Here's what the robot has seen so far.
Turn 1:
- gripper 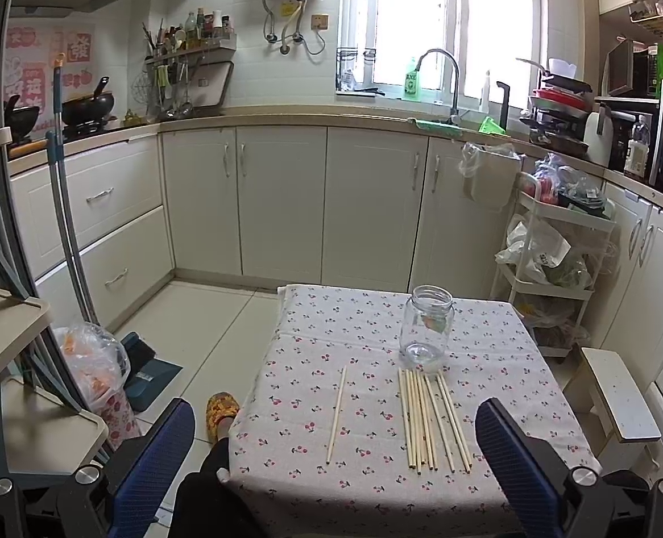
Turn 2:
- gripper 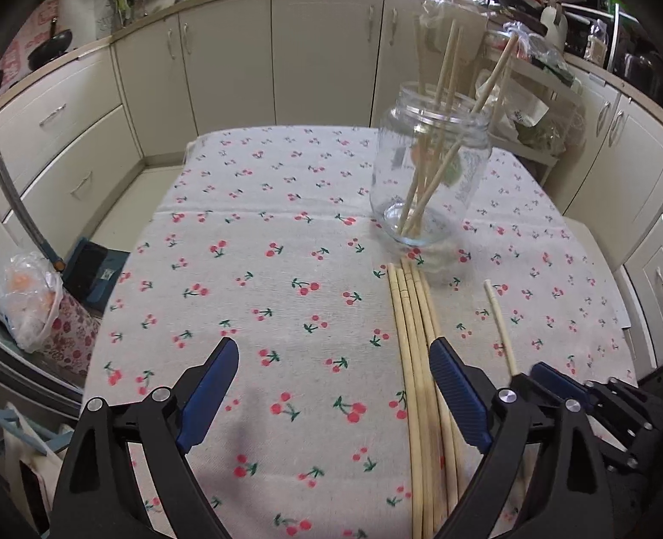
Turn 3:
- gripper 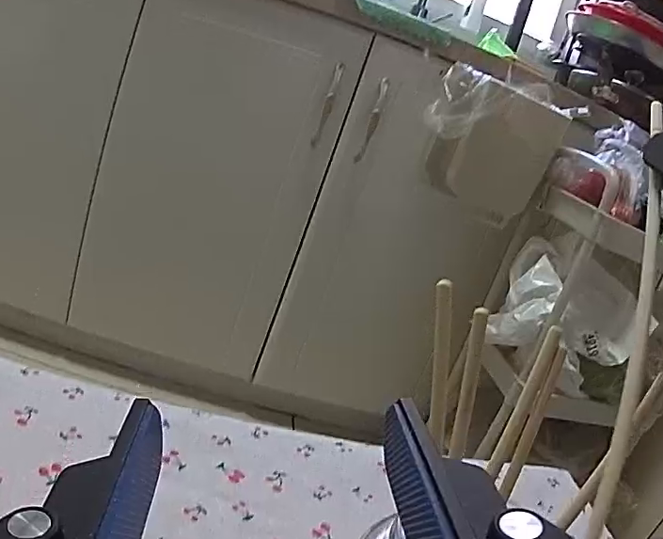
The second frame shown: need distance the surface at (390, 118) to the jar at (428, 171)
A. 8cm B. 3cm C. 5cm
C

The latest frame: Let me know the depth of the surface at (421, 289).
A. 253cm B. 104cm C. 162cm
B

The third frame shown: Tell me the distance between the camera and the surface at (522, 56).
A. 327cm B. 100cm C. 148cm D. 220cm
C

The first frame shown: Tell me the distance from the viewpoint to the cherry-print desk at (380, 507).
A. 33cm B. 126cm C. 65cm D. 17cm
A

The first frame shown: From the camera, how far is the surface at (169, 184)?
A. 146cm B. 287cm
A

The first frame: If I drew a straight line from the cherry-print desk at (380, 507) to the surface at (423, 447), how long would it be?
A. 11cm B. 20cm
A

